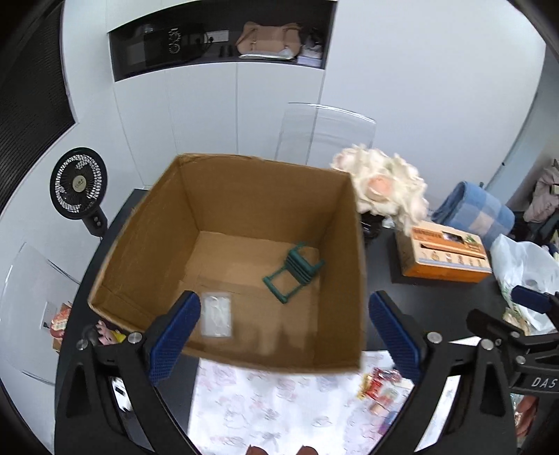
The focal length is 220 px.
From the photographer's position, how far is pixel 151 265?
28.6 cm

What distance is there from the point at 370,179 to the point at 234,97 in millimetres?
927

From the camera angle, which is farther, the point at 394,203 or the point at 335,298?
the point at 394,203

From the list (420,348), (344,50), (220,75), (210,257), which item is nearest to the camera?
(420,348)

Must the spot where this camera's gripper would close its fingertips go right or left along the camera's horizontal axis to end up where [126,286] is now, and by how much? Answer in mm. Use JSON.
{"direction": "left", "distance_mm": 210}

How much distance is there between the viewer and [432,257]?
0.410 m

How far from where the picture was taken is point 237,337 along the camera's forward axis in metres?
0.334

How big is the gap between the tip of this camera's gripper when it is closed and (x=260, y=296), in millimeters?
272

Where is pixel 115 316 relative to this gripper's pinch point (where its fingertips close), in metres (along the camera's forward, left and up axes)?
(0.057, 0.207, -0.070)

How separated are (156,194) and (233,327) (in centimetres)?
25.5

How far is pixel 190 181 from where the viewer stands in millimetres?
343

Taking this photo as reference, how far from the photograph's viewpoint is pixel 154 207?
0.904 ft

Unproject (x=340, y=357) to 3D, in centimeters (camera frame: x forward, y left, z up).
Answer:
(20.6, -6.3, -14.1)

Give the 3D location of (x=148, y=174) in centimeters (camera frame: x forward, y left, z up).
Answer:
(132.2, 100.9, 42.1)

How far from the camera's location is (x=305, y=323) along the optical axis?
0.362m

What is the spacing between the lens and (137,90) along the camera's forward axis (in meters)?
0.817

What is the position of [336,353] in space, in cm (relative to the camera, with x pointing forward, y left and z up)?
(22.1, -6.2, -14.4)

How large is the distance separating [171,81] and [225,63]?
323 mm

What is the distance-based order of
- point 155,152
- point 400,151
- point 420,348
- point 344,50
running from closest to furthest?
point 420,348 < point 344,50 < point 400,151 < point 155,152

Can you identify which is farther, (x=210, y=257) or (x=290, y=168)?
(x=210, y=257)

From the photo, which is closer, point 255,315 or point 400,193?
point 400,193

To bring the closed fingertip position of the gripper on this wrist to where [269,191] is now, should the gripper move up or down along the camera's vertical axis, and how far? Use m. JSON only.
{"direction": "up", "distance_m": 0.099}

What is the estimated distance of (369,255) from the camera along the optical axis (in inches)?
18.83

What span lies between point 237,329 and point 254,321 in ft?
0.112

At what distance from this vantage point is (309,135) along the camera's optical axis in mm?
1036

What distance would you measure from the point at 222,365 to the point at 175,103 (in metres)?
1.221

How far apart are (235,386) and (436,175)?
1499 millimetres
